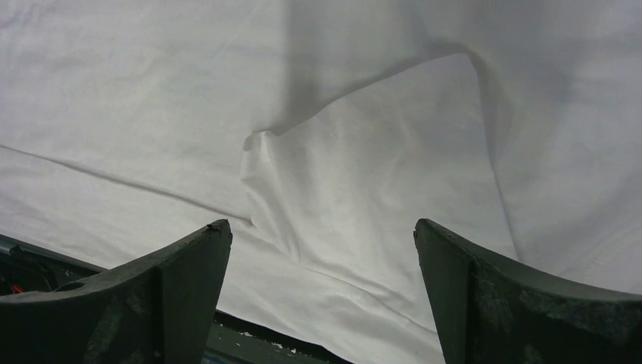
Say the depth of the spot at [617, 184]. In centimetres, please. 16.4
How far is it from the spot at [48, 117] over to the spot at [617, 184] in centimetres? 40.9
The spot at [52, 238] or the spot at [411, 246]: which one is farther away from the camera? spot at [52, 238]
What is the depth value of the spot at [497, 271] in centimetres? 8.4
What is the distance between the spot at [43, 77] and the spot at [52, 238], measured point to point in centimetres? 19.4
